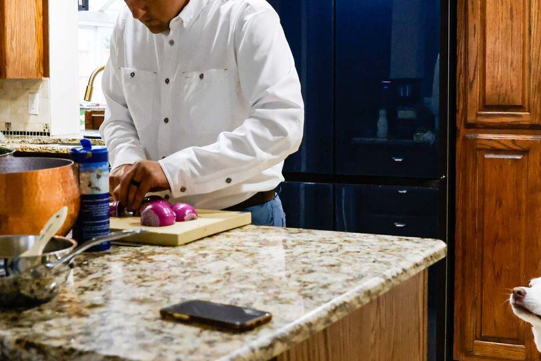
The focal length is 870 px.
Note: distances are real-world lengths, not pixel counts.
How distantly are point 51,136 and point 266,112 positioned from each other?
382 cm

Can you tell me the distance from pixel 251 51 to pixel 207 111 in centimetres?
21

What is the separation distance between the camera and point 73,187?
1474mm

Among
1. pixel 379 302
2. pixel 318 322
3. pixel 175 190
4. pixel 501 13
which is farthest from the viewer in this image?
pixel 501 13

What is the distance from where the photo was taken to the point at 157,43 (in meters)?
2.35

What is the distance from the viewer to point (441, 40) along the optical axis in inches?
138

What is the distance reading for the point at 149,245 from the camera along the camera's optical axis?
64.7 inches

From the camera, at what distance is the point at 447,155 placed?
3.66 metres

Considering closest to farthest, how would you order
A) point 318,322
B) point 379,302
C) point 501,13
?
point 318,322
point 379,302
point 501,13

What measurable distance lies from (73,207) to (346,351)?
1.69ft

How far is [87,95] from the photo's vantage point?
7046mm

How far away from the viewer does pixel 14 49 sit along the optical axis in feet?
18.0

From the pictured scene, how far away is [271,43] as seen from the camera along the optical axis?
2.18 meters

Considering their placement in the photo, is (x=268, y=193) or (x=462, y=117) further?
(x=462, y=117)

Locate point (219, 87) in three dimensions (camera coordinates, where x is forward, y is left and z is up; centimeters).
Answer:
(227, 13, 24)

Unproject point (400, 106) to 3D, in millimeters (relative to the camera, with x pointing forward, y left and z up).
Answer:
(3584, -538, 308)

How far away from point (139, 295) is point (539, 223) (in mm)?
2635

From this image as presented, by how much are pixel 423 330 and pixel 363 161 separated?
84.5 inches

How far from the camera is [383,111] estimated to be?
362cm

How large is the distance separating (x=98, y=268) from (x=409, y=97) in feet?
7.71

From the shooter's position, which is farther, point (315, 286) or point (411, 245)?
point (411, 245)

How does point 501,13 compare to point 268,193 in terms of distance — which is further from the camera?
point 501,13

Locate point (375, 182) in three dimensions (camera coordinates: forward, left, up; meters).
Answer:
(3.67, -0.45, -0.01)
